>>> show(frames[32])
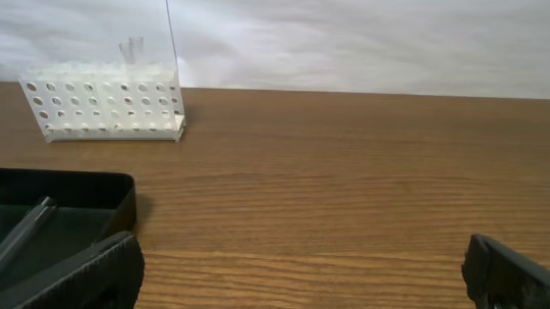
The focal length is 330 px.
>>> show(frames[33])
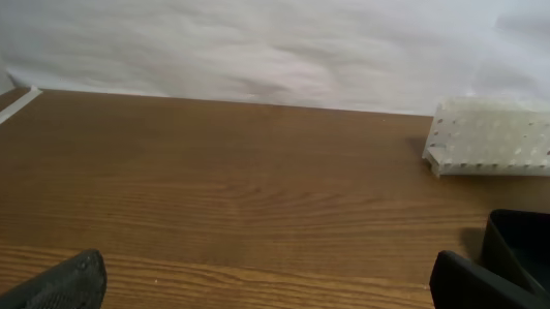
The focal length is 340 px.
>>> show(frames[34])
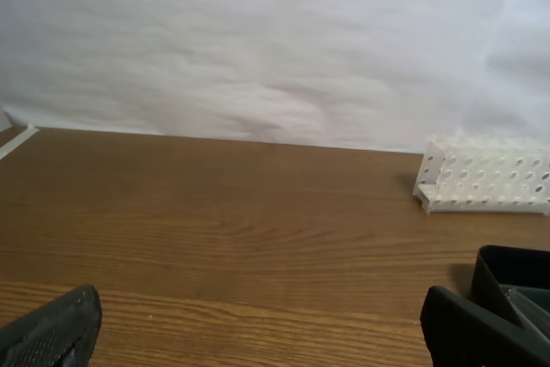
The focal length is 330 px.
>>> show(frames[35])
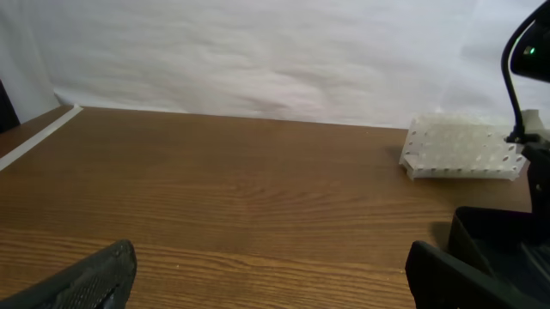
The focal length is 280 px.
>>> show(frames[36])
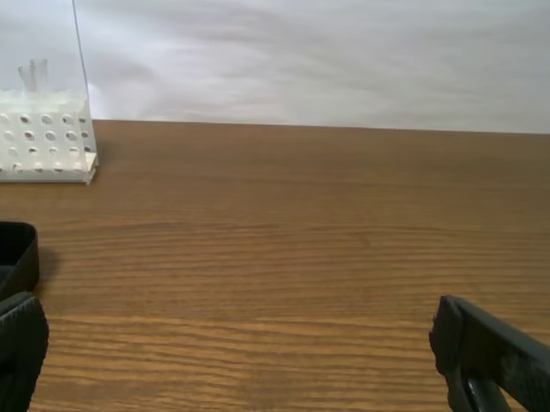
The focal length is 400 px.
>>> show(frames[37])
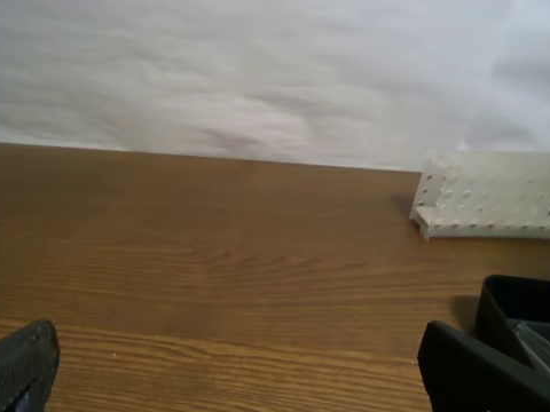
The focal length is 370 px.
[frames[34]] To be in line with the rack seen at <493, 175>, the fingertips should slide 282 mm right.
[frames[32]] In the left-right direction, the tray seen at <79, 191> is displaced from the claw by 227 mm left.
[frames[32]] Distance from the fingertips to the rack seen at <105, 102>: 429 mm.
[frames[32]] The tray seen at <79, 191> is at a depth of 333 mm.
